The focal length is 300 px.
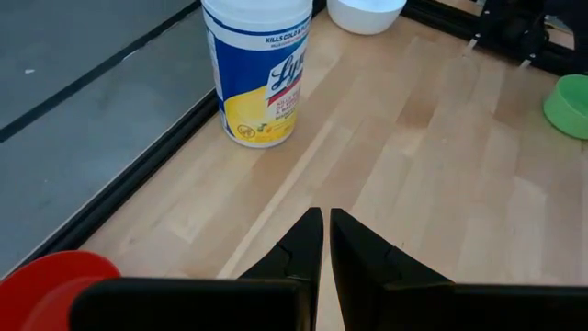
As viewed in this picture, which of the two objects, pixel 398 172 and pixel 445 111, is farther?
pixel 445 111

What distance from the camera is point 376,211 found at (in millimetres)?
382

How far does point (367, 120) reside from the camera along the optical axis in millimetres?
466

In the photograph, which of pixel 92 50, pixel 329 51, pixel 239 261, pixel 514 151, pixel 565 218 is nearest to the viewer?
pixel 239 261

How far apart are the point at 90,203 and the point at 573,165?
68.1 cm

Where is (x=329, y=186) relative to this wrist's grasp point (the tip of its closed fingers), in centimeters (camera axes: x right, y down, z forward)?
(3.3, 0.4, 28.6)

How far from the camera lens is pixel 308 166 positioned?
16.09 inches

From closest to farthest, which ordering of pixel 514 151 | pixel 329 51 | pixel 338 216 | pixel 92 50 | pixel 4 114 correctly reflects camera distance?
pixel 338 216 < pixel 514 151 < pixel 329 51 < pixel 4 114 < pixel 92 50

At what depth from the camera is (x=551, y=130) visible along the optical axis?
498 mm

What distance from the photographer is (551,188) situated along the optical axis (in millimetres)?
432

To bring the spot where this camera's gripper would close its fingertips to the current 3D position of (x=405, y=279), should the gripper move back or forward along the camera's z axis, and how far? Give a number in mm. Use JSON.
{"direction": "back", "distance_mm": 51}

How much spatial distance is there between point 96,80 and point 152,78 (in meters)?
0.29

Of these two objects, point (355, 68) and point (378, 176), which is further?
point (355, 68)

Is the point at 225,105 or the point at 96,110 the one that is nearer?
the point at 225,105

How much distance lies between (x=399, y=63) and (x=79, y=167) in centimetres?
137.7

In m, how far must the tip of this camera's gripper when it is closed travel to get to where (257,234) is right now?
0.25

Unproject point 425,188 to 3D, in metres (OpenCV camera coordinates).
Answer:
(0.178, 0.028, 0.408)

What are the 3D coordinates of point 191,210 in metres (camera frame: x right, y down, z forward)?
(-0.127, 0.050, 0.358)

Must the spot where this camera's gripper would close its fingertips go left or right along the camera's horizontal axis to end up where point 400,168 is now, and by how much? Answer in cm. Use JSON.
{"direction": "right", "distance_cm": 13.7}

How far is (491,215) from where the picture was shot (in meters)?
0.40

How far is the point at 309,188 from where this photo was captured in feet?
1.28

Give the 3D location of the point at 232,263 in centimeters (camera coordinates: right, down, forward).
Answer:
(-7.1, 10.5, 32.9)

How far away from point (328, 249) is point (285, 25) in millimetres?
243

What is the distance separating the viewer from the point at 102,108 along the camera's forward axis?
4.849 feet

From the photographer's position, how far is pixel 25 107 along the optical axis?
4.695 feet

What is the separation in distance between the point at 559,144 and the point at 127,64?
188.6 cm

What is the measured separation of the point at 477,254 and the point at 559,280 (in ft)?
0.33
